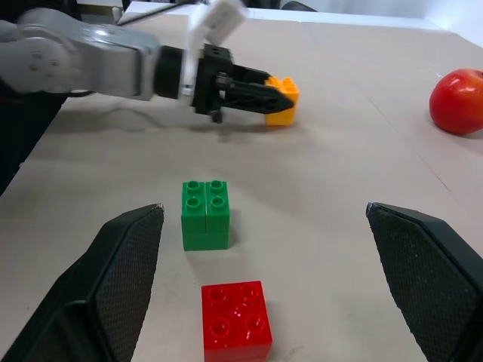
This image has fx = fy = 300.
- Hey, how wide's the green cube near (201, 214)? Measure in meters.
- 0.032 m
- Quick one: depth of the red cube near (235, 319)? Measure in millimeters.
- 154 mm
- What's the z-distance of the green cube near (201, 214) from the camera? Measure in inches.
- 7.8 in
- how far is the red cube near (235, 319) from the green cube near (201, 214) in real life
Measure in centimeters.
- 7.0 cm
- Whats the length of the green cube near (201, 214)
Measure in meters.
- 0.050 m
